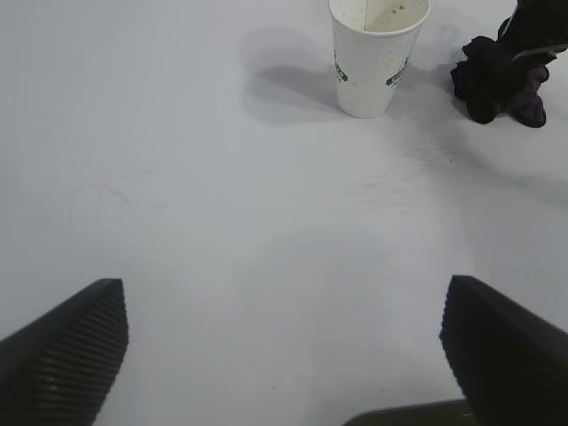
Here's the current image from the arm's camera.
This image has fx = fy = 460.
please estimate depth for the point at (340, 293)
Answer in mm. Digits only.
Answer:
385
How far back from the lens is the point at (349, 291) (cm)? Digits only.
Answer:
38.5
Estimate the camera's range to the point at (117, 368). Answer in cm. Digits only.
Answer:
11.9
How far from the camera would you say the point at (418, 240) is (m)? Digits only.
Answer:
0.409
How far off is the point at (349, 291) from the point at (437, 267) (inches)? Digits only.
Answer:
3.1
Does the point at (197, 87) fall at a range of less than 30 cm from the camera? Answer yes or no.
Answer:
no
